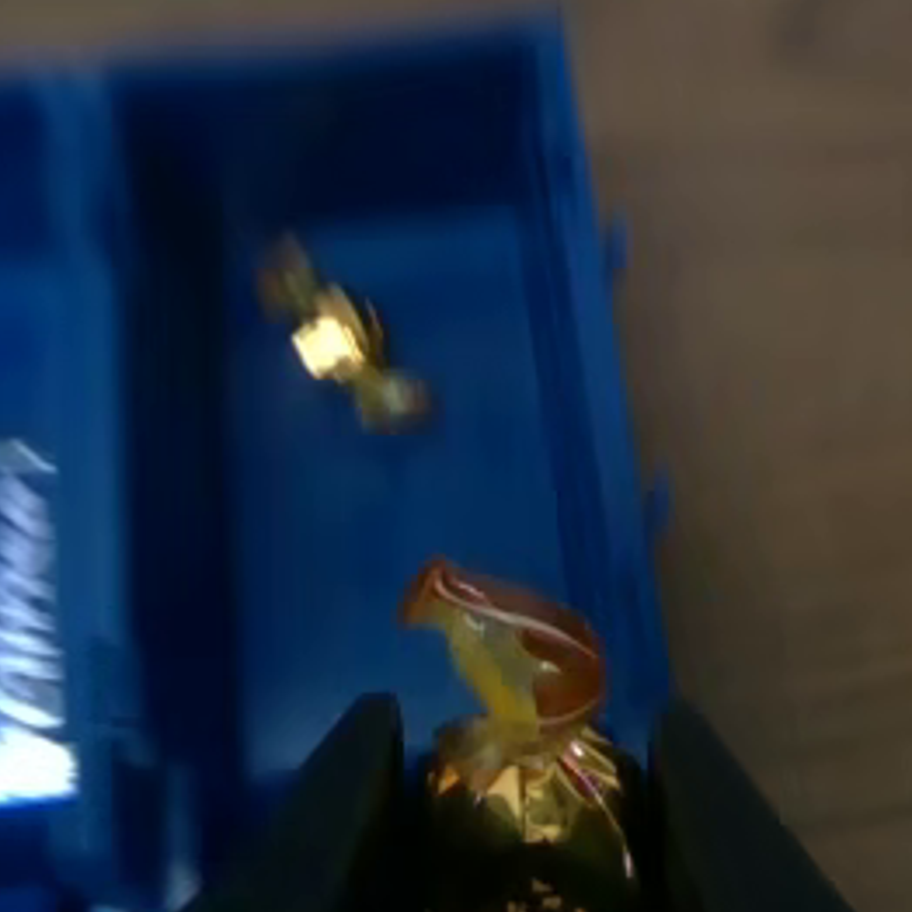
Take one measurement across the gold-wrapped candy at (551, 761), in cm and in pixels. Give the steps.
Physical size ≈ 1.4 cm
Opposite edges: (429, 764), (631, 760)
Apparent size = √((631 - 429)² + (764 - 760)²) = 202 px
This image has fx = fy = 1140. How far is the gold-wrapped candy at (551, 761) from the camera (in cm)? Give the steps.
Depth = focal length × physical size / apparent size = 1140 × 1.4 / 202 = 7.9 cm
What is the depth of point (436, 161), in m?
0.275
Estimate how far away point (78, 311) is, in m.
0.208
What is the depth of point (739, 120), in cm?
32.7
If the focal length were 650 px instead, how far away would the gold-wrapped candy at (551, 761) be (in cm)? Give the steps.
Depth = focal length × physical size / apparent size = 650 × 1.4 / 202 = 4.5 cm
